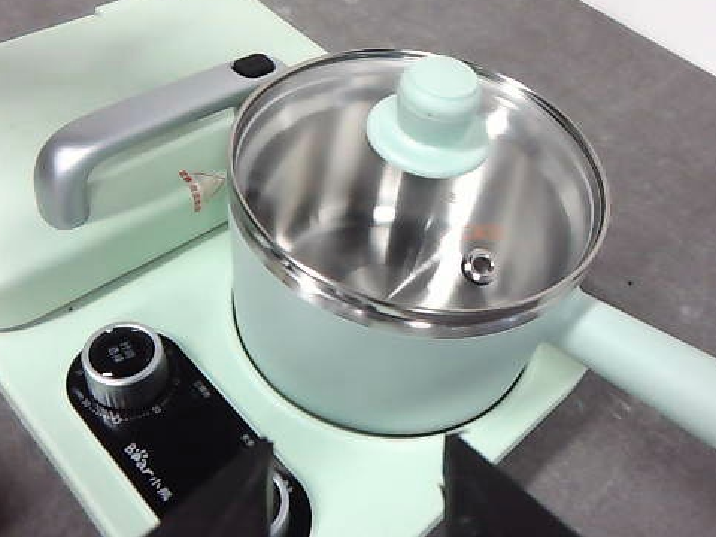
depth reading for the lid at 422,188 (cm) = 26.8
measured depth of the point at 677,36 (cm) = 65.1
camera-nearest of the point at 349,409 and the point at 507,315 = point at 507,315
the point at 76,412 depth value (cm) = 28.3
